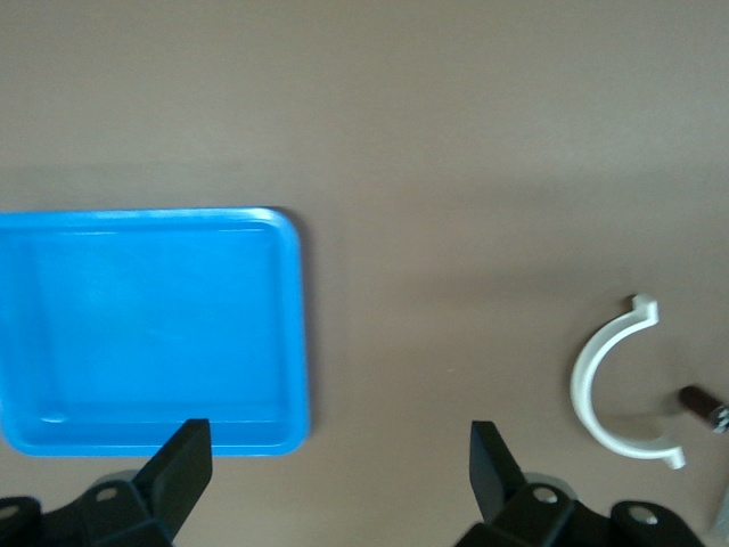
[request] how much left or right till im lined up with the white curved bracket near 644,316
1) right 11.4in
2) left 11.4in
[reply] 1
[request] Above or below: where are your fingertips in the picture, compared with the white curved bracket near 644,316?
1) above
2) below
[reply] 2
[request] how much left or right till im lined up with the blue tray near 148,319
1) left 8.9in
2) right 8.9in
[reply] 1
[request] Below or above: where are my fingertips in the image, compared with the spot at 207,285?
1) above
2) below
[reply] 2
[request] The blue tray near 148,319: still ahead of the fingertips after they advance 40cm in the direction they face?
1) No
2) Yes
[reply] 1
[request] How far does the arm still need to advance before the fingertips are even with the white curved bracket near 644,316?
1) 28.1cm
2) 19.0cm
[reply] 1
